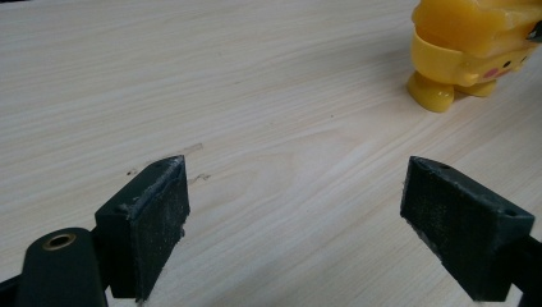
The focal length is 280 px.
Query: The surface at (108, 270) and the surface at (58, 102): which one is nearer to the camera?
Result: The surface at (108, 270).
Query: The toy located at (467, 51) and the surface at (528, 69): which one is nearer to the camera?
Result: The toy located at (467, 51).
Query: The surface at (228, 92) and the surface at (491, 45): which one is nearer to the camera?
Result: The surface at (491, 45).
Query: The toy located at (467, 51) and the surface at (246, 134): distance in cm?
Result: Roughly 16.6 centimetres in a straight line.
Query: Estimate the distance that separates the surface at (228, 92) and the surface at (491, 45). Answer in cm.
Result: Looks like 19.3 centimetres.
